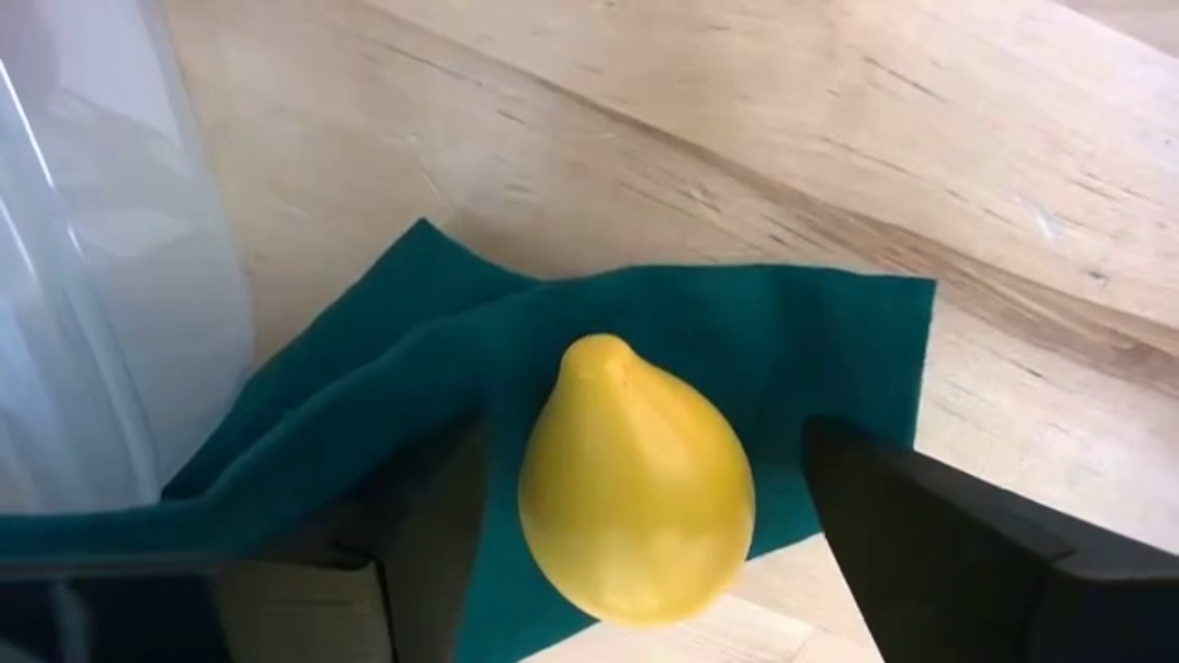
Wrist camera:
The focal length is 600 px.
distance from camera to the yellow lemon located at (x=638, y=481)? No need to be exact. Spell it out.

Four inches

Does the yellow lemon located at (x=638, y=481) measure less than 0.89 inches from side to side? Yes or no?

No

